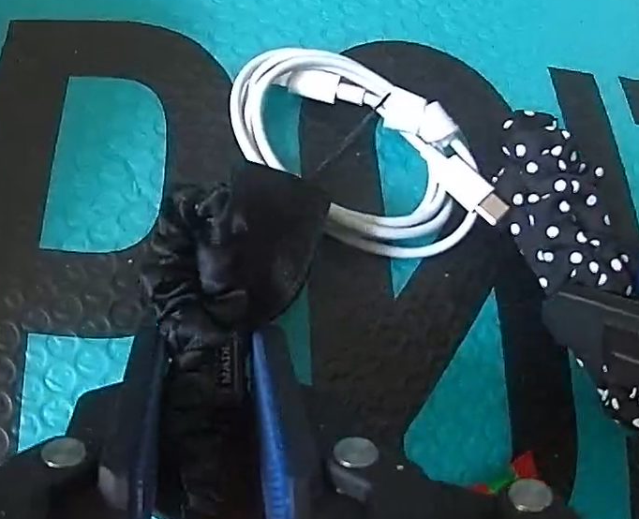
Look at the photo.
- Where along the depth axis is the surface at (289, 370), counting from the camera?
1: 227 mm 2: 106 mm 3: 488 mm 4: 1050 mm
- 2: 106 mm
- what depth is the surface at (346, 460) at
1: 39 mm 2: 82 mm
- 2: 82 mm
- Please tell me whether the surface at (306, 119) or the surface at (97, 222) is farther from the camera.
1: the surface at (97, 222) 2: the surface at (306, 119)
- 2: the surface at (306, 119)
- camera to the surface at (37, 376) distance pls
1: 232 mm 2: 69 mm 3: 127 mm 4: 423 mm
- 3: 127 mm
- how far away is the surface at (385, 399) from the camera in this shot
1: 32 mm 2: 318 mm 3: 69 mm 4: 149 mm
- 4: 149 mm
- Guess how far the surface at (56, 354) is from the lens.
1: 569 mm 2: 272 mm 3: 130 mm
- 3: 130 mm
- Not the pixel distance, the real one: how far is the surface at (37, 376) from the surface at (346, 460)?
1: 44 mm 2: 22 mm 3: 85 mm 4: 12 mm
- 3: 85 mm
